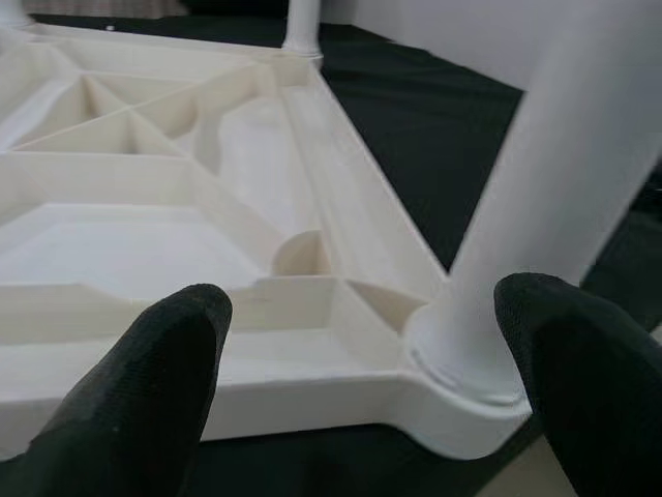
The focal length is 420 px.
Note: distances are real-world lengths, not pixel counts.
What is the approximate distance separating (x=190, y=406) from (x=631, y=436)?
2.77 inches

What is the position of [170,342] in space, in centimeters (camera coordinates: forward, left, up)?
(7.3, 2.8, -1.6)

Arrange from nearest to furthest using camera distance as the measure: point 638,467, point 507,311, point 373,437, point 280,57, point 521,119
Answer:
1. point 638,467
2. point 507,311
3. point 521,119
4. point 373,437
5. point 280,57

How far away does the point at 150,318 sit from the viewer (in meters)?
0.076

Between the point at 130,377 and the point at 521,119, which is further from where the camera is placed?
the point at 521,119

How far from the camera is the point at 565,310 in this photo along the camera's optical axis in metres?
0.078

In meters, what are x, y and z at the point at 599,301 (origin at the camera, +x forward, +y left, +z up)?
(0.078, -0.050, -0.010)

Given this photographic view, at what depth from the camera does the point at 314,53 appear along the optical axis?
577mm

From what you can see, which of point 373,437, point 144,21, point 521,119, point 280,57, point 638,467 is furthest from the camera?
point 144,21

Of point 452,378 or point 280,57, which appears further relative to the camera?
point 280,57

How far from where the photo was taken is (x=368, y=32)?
902 mm

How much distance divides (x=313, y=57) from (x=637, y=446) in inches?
23.09

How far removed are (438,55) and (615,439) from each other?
939 millimetres

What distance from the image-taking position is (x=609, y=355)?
0.066 metres

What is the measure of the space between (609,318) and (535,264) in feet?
0.205

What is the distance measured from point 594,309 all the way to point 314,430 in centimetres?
12.1

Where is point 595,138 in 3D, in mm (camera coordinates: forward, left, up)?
(114, -72, 31)

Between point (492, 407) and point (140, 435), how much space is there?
0.439 feet

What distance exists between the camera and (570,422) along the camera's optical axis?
0.241 ft

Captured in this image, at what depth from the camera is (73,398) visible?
6.1 centimetres

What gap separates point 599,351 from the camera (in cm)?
6.8

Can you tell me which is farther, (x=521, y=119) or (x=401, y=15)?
(x=401, y=15)

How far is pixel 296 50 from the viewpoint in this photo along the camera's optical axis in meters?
0.579
